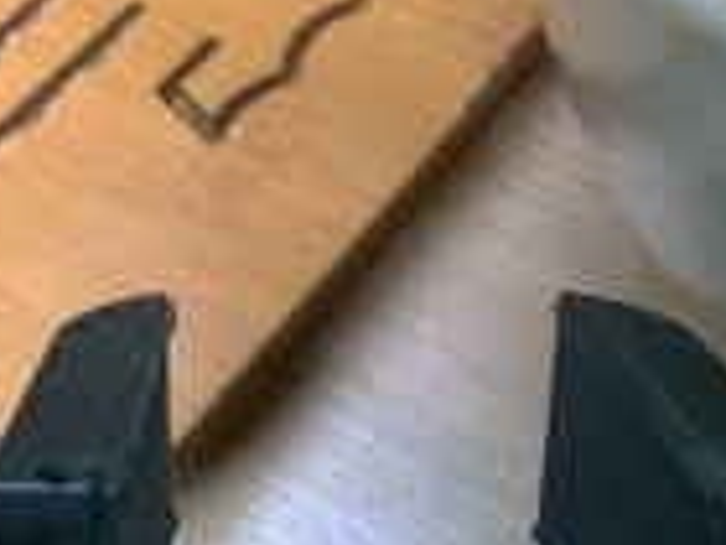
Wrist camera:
sensor-to-pixel (438, 526) distance: 5 in
pixel (215, 355) depth from viewpoint: 5 in
camera-to-pixel (573, 230) distance: 6 in
pixel (448, 350) vs pixel (609, 38) farther: Pixel (448, 350)
pixel (490, 511) depth estimate: 5 in
pixel (490, 511) distance from pixel (500, 12): 3 in
sensor-to-pixel (500, 12) distance: 6 in
